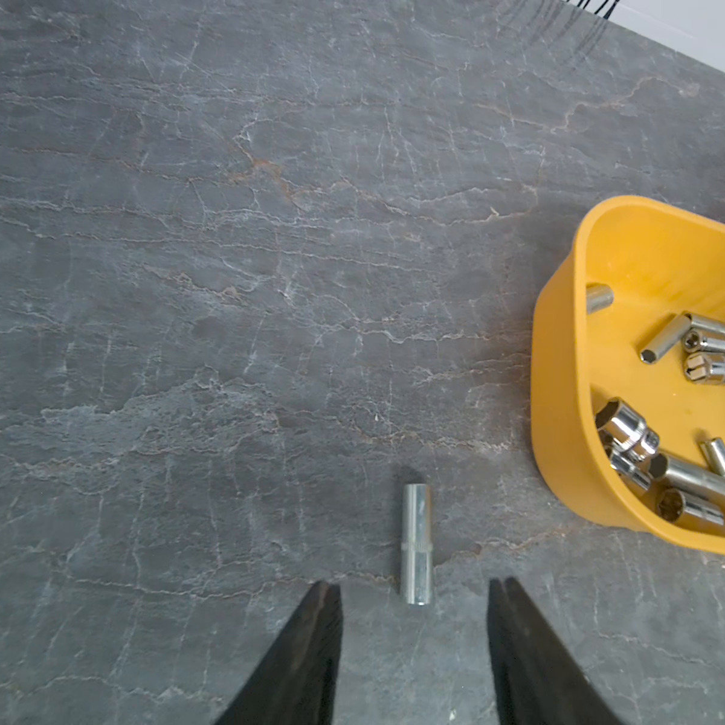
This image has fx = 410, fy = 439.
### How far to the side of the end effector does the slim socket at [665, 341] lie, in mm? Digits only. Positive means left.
-162

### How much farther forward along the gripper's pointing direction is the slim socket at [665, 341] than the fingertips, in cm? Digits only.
17.7

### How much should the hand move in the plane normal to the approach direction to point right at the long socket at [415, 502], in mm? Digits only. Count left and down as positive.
[-1, 51]

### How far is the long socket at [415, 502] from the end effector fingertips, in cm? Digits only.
9.5

